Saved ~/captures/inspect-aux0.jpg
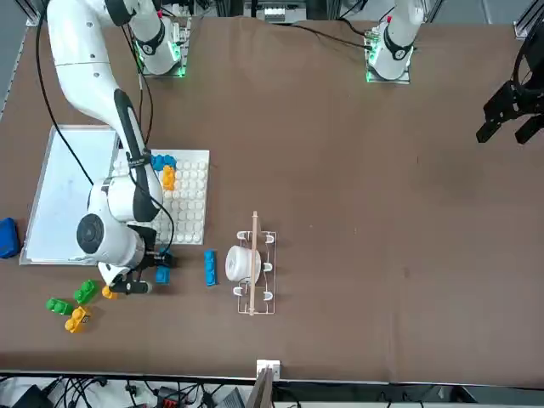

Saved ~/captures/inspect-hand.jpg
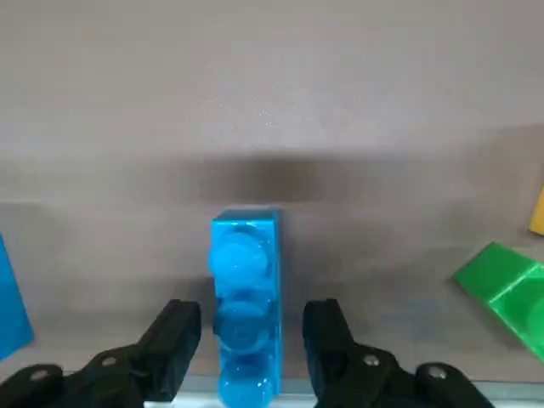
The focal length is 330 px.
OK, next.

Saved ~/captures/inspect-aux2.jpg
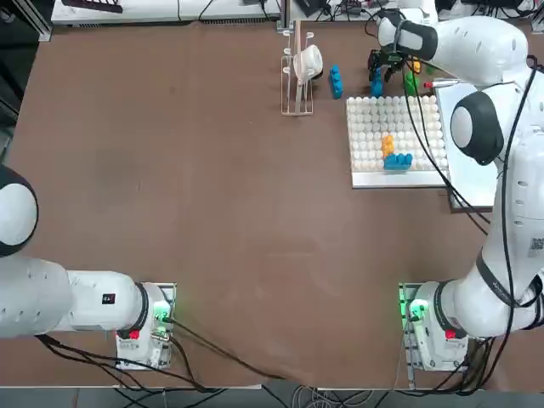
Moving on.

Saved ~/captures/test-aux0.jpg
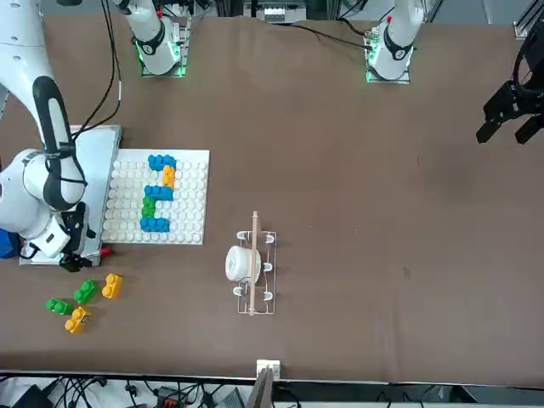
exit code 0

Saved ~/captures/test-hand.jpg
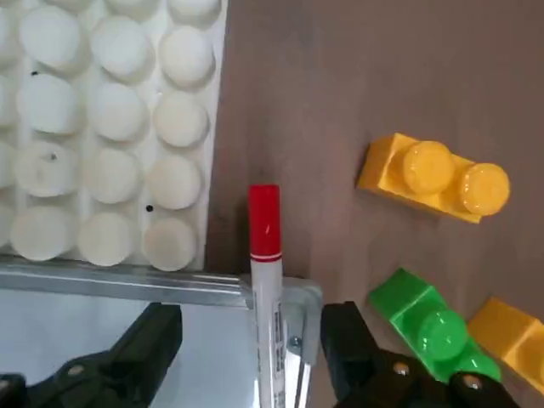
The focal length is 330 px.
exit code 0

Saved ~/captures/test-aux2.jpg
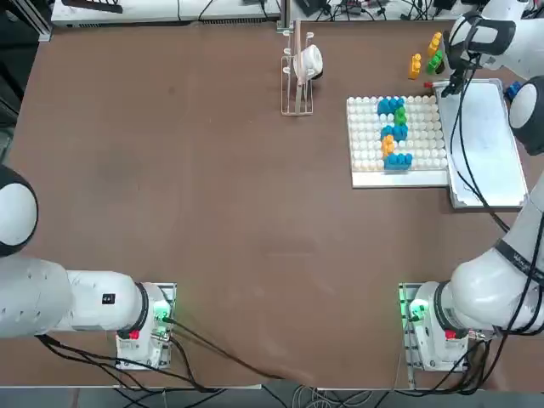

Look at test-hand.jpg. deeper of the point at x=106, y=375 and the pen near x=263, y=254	pen near x=263, y=254
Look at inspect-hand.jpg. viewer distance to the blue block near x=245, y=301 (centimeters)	15.0
